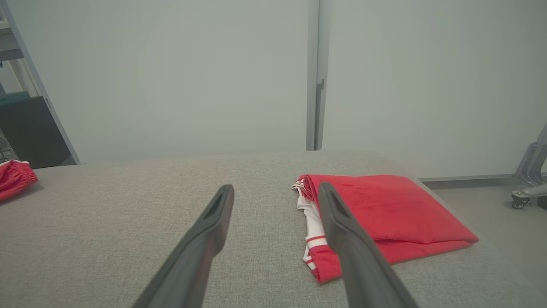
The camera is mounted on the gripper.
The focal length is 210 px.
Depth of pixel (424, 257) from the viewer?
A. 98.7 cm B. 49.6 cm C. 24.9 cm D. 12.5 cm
C. 24.9 cm
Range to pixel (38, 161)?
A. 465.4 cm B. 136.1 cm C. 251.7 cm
B. 136.1 cm
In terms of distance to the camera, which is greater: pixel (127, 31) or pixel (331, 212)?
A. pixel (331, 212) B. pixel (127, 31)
B. pixel (127, 31)
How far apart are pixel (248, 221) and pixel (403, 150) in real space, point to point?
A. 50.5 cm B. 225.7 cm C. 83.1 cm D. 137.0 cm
C. 83.1 cm
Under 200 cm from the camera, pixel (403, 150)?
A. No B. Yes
B. Yes
